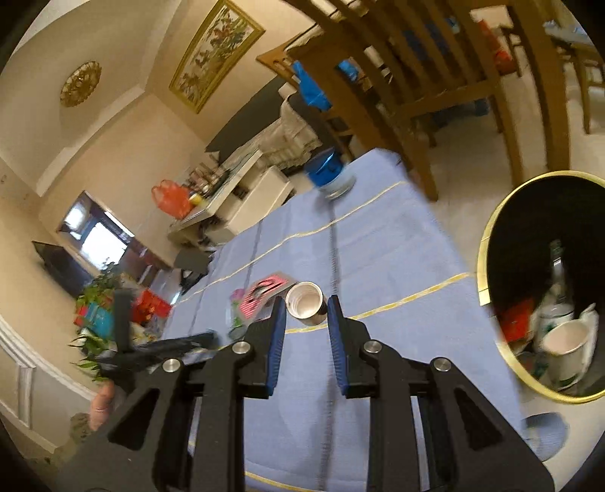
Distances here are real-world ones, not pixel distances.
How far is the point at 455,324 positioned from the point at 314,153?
1.723 m

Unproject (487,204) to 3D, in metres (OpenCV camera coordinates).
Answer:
(0.649, -0.139, 0.629)

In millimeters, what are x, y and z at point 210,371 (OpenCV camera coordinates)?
(-32, 43, 65)

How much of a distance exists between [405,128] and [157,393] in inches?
31.76

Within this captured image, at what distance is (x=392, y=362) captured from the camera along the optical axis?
0.228 feet

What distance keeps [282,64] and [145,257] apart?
341.7cm

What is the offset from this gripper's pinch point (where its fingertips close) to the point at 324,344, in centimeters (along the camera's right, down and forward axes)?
(1.7, 5.9, 7.7)

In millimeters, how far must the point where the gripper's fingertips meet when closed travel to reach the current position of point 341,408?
100

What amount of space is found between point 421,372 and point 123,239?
3.938 meters

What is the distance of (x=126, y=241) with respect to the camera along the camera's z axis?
2.832 metres

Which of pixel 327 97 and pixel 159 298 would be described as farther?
pixel 159 298

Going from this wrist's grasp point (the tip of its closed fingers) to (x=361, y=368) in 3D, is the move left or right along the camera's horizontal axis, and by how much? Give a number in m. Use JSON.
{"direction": "right", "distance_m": 0.019}

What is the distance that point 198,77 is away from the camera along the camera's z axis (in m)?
2.334

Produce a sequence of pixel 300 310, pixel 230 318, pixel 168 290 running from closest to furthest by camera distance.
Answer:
pixel 300 310
pixel 230 318
pixel 168 290

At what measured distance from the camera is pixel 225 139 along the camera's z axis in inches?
113.47

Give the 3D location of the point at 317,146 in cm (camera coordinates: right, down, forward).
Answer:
(9.2, -72.9, 163.7)

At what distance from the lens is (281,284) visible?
11.23 inches

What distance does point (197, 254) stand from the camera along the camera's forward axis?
0.577 metres

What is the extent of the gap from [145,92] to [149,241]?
2647mm

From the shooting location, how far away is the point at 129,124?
258.4cm

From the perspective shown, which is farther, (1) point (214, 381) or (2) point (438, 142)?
(2) point (438, 142)

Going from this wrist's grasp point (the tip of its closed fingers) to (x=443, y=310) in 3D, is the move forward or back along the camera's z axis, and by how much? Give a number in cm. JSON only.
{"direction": "forward", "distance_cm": 2.3}

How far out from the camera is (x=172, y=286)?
2660 mm

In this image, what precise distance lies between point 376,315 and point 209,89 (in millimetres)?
3444

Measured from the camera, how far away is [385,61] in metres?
0.466

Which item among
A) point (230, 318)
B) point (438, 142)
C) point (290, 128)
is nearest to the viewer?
point (230, 318)

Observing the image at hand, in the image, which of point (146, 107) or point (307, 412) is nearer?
point (307, 412)
